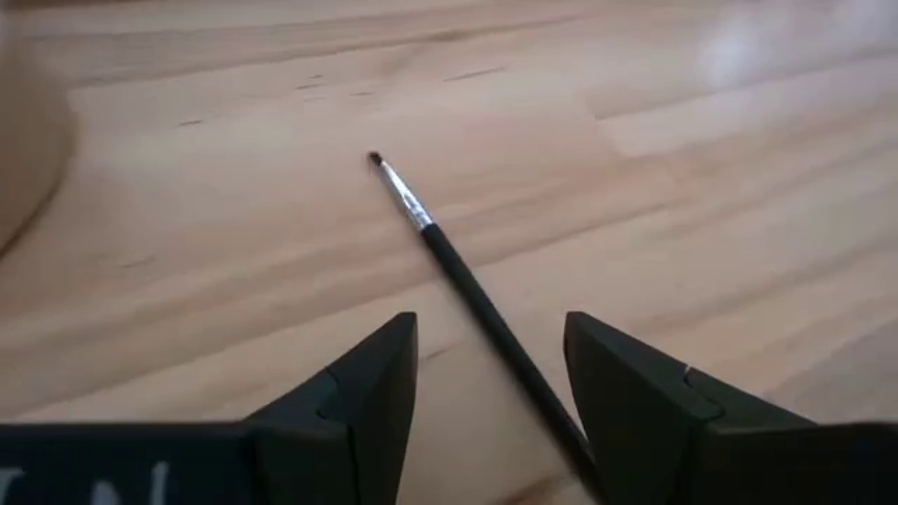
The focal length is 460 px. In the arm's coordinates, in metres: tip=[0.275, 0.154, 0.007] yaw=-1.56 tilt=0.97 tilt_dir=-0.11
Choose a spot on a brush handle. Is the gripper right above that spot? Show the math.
Brush handle: pixel (559, 422)
Spot straight below the gripper: (476, 367)
Error right in the image ~ 0.022 m
Error up in the image ~ -0.013 m
Image right, in the arm's axes = (cos(yaw), sin(yaw)) = (cos(-1.56), sin(-1.56)) = (0.011, -1.000)
Image up, in the arm's axes = (-sin(yaw), cos(yaw)) = (1.000, 0.011)
Move = error right * image right + error up * image up = 0.022 * (0.011, -1.000) + (-0.013) * (1.000, 0.011) = (-0.013, -0.022) m
Goal = tip + move = (0.275, 0.154) + (-0.013, -0.022) = (0.262, 0.132) m
Distance to move = sqrt((-0.013)**2 + (-0.022)**2) = 0.026 m
Lined up (within 0.02 m)? 0.026 >= 0.02, so no
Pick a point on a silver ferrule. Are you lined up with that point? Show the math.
Silver ferrule: pixel (416, 212)
Spot straight below the gripper: (476, 367)
Error right in the image ~ -0.019 m
Error up in the image ~ 0.051 m
Image right, in the arm's axes = (cos(yaw), sin(yaw)) = (cos(-1.56), sin(-1.56)) = (0.011, -1.000)
Image up, in the arm's axes = (-sin(yaw), cos(yaw)) = (1.000, 0.011)
Move = error right * image right + error up * image up = -0.019 * (0.011, -1.000) + 0.051 * (1.000, 0.011) = (0.051, 0.020) m
Goal = tip + move = (0.275, 0.154) + (0.051, 0.020) = (0.326, 0.174) m
Distance to move = sqrt(0.051**2 + 0.020**2) = 0.055 m
Lined up (within 0.02 m)? 0.055 >= 0.02, so no
